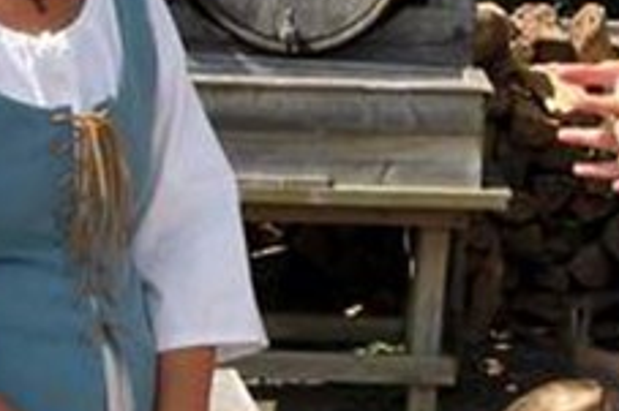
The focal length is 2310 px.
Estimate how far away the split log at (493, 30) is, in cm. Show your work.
Endpoints: (488, 0), (485, 67)
Actual span ≈ 19.6 cm
Span in the image = √((488 − 485)² + (67 − 0)²) = 67 px
Depth = focal length × actual span / span in the image = 2310 × 19.6 / 67 = 675.8 cm
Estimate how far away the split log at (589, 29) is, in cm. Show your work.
Endpoints: (591, 2), (591, 62)
Actual span ≈ 18.4 cm
Span in the image = 62 − 2 = 60 px
Depth = focal length × actual span / span in the image = 2310 × 18.4 / 60 = 708.4 cm
